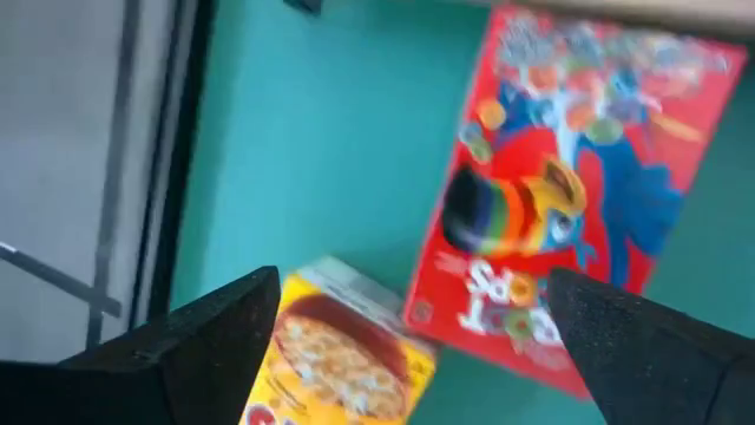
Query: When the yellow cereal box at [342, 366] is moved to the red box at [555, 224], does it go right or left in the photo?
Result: right
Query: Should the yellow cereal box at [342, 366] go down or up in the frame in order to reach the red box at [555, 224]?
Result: up
